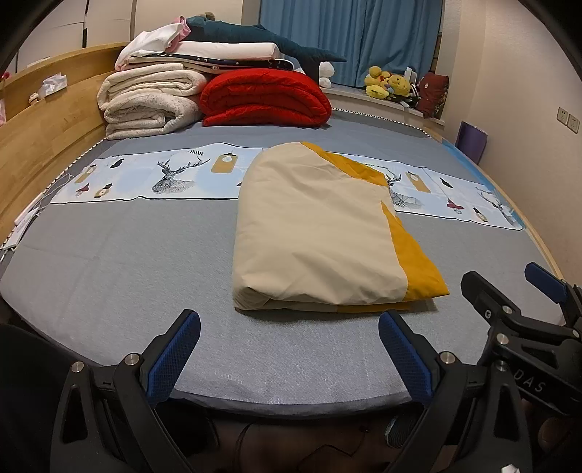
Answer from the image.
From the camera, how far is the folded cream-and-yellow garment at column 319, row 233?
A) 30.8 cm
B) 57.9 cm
A
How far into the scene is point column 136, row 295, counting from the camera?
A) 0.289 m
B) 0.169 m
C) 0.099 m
A
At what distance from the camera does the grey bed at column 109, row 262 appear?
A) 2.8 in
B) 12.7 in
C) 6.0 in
B
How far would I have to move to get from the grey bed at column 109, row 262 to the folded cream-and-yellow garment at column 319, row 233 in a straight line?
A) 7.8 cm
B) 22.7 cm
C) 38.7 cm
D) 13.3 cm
C
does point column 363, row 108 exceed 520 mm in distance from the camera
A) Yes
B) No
A
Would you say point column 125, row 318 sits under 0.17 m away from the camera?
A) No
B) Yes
A
